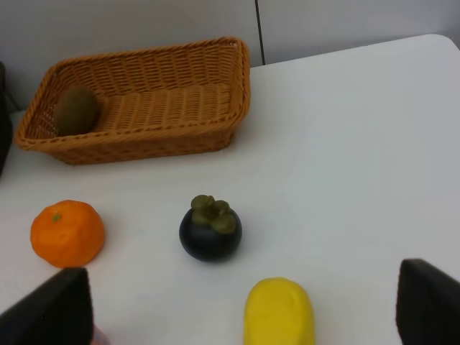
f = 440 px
A person faces the camera. To push the mangosteen toward the orange near <67, 236>, which way should they slide it, their right or left?
right

Turn the photo upside down with a half-turn. Is the orange near <67, 236> then to the left or right of the mangosteen?
right

